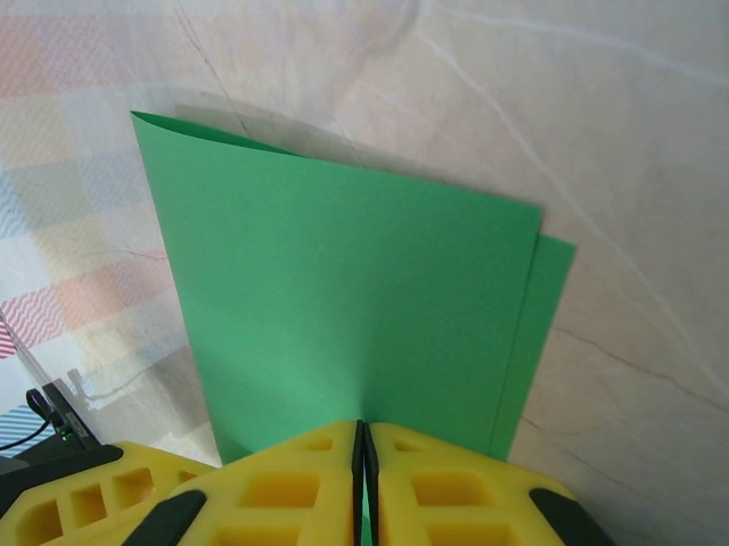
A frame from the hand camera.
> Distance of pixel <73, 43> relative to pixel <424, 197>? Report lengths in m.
0.117 meters
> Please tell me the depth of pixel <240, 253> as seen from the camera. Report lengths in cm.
9.5 centimeters
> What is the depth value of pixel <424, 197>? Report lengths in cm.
6.0 centimeters
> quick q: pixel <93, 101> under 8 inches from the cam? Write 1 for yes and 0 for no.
1
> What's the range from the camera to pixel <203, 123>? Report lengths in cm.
9.1 centimeters
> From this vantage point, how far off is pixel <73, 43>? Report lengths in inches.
4.7 inches
